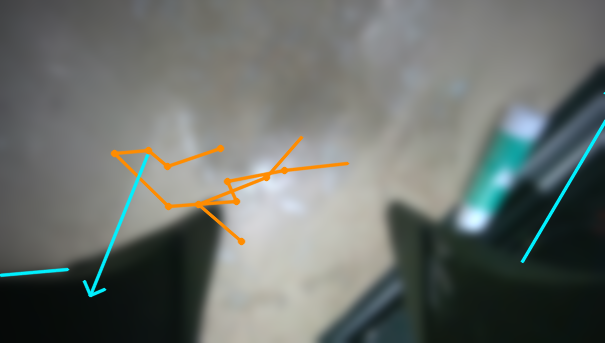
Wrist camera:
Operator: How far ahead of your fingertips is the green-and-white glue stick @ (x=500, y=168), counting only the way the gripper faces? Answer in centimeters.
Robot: 3.9 centimetres
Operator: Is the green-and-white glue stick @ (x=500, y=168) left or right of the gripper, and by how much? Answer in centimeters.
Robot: Right by 11.1 centimetres
